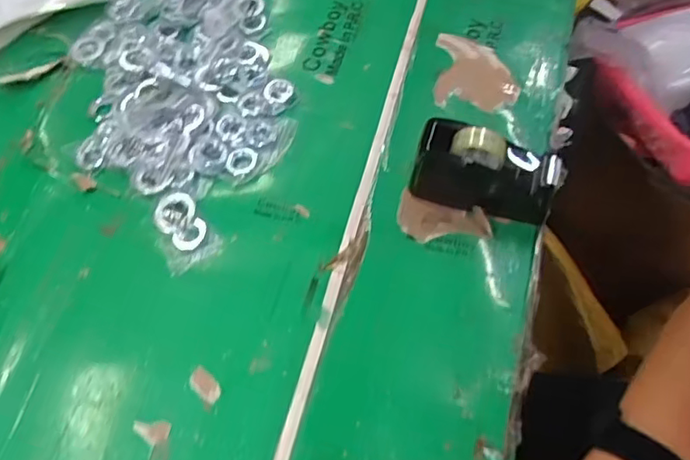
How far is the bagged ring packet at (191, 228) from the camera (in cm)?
50.4
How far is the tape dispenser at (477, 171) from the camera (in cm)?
48.5
